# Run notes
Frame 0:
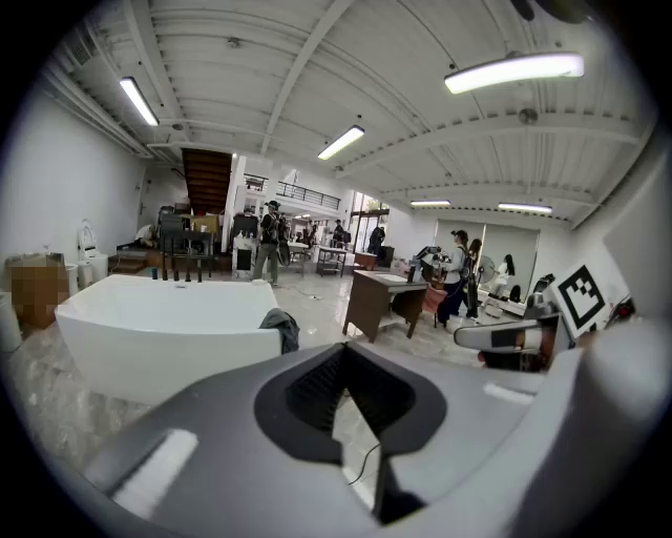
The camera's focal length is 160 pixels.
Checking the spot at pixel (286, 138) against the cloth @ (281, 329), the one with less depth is the cloth @ (281, 329).
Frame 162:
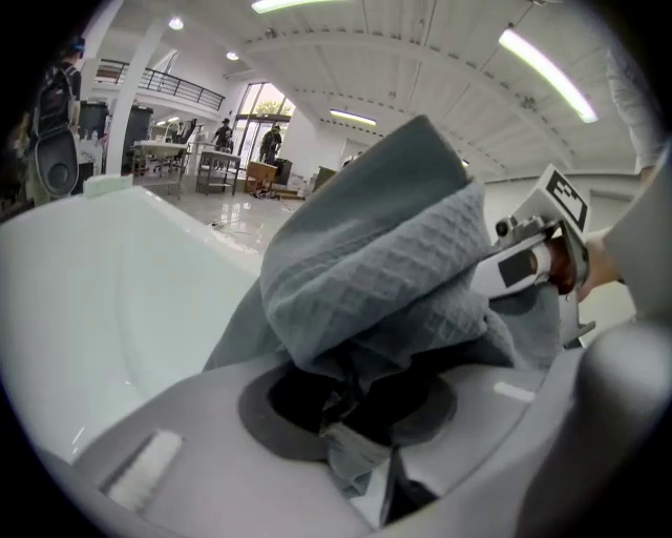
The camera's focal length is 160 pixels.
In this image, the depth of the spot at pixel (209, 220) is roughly 1.4m.
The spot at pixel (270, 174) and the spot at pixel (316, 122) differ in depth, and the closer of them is the spot at pixel (270, 174).
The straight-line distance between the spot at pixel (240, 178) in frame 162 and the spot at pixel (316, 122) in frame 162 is 3.3m.
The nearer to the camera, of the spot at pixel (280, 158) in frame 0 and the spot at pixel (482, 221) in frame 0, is the spot at pixel (280, 158) in frame 0.
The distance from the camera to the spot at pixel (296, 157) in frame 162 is 4.6m.
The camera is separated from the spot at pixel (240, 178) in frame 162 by 3.0m.
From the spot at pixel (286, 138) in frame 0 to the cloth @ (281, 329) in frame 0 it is 3.3m.
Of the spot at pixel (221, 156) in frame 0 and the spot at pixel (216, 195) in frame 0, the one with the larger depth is the spot at pixel (216, 195) in frame 0.
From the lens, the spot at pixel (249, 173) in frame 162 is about 3.0m away.
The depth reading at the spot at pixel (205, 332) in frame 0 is 0.5m.
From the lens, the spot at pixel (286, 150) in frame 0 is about 3.0m away.
